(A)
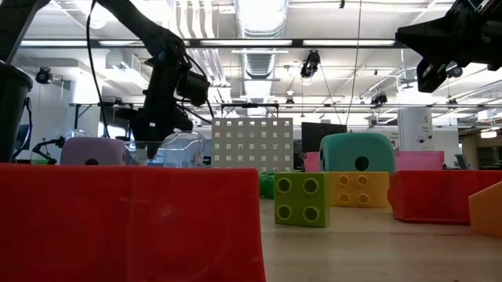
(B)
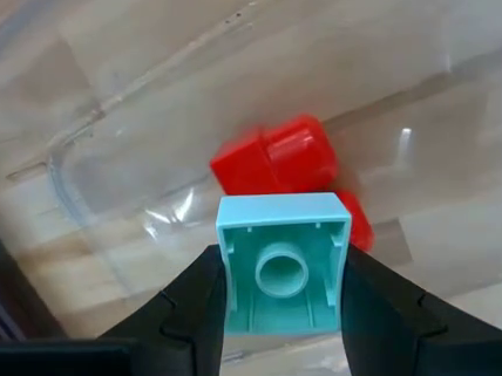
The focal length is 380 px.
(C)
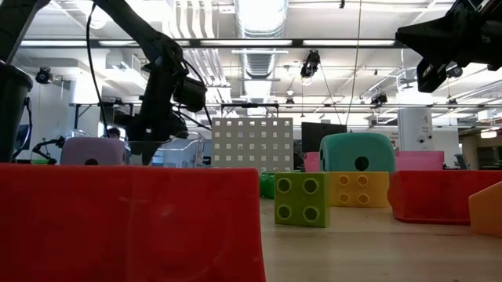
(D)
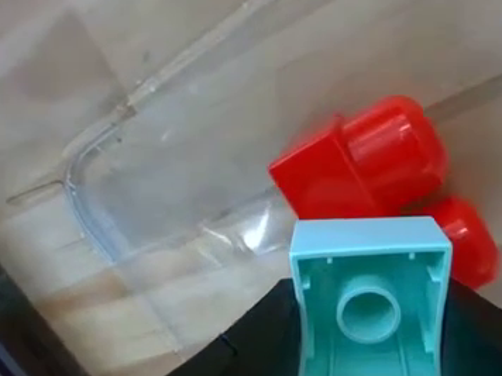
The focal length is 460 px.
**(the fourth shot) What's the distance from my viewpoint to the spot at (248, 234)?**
16.4 cm

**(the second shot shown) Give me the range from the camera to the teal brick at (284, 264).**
9.8 cm

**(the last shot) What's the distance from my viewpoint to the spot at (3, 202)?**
19.9 cm

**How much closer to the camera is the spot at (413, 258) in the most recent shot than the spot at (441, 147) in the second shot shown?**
5.5 cm

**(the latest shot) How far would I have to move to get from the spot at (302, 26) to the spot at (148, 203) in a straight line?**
8.4 cm

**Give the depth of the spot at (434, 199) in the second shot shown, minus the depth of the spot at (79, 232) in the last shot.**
-3.8 cm

